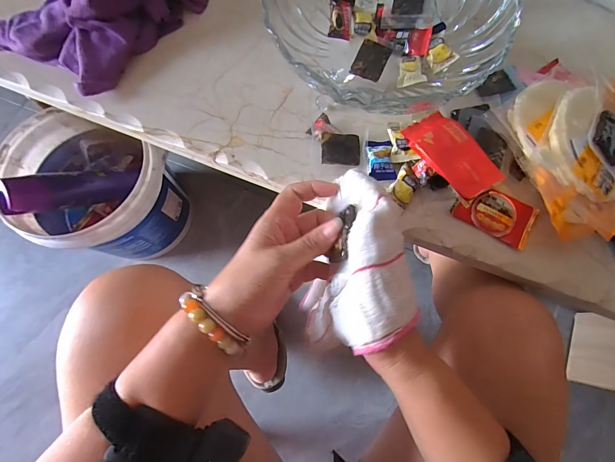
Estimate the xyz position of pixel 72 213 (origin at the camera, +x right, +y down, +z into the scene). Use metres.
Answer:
(-0.491, -0.037, 0.758)

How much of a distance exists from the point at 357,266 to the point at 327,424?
609 millimetres

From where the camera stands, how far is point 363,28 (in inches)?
14.04

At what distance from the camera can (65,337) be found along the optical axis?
0.313 metres

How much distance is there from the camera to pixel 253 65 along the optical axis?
0.397m

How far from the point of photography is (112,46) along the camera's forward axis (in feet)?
1.273

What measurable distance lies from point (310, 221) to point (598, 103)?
279 millimetres

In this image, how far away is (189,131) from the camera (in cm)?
37.9

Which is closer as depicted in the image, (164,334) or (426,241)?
(164,334)

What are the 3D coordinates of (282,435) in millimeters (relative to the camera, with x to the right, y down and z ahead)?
(-47, 417, 705)

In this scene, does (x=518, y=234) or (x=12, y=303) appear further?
(x=12, y=303)

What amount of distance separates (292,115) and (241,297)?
0.224 meters

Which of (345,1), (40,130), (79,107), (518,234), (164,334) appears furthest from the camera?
(40,130)

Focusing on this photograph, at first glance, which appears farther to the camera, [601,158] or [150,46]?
[150,46]

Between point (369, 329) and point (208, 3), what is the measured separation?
431 millimetres

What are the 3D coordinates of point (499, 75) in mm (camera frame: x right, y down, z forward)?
(224, -181, 369)

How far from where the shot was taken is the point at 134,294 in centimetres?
31.4

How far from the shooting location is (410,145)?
0.343 metres

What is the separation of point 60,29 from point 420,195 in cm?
42.3

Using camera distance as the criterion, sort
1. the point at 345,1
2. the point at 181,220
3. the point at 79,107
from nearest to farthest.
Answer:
the point at 345,1, the point at 79,107, the point at 181,220

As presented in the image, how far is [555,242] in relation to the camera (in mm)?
320

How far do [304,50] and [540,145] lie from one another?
241mm

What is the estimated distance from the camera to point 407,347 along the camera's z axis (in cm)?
23.2
